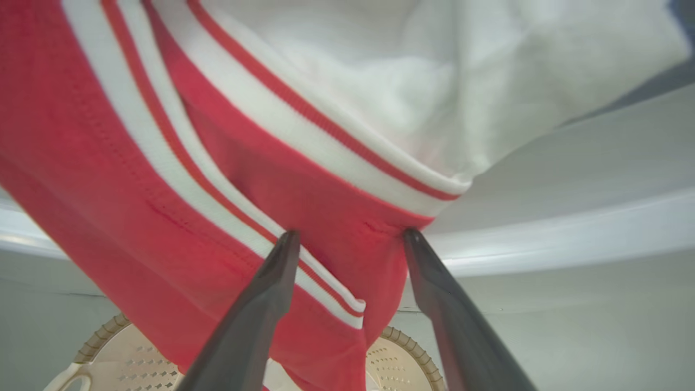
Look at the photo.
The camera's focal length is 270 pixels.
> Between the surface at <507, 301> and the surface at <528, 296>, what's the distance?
Around 0.037 metres
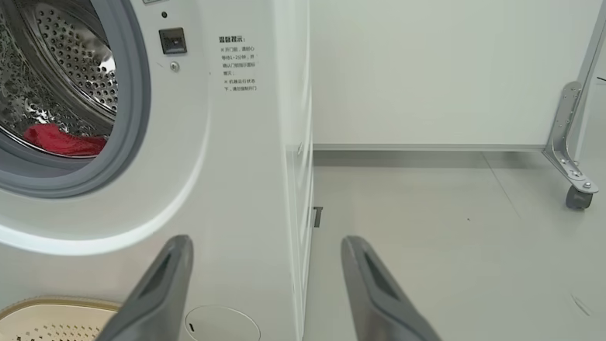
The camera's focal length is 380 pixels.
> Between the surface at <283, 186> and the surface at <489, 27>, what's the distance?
Around 0.636 metres
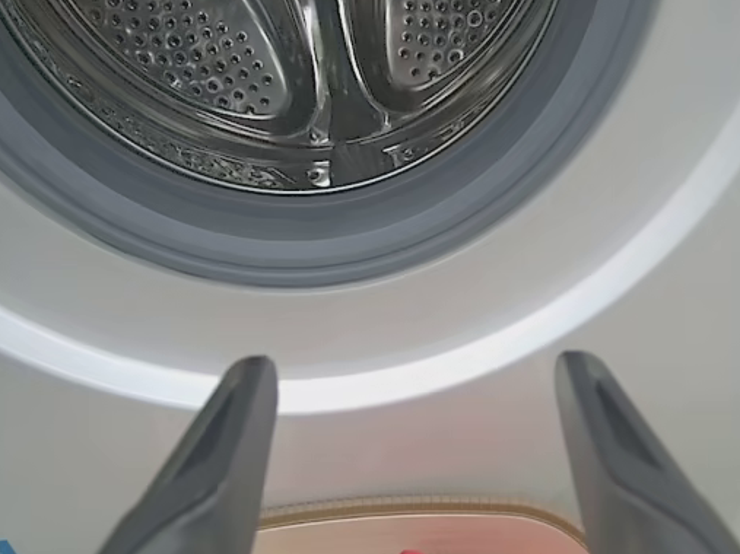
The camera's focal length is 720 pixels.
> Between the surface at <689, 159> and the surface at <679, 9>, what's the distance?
Around 0.067 metres
